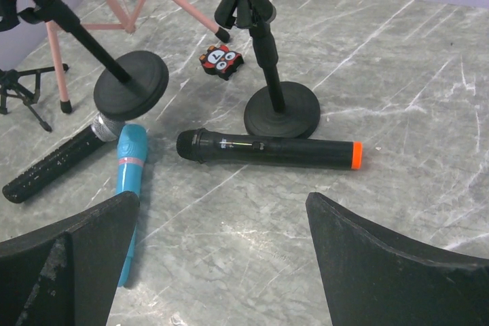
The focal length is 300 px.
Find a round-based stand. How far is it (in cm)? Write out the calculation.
Location: (293, 123)
Edge pixels: (246, 108), (320, 110)
Size in the image = √((320 − 246)² + (110 − 108)²) = 74 px
True size ≈ 10.6 cm
Distance = focal length × true size ÷ size in the image = 300 × 10.6 ÷ 74 = 43.0 cm
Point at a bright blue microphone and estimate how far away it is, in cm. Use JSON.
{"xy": [133, 140], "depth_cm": 44.4}
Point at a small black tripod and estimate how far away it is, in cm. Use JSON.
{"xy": [9, 76], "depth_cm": 56.5}
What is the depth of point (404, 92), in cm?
39.4
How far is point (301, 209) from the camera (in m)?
0.36
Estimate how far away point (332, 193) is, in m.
0.36
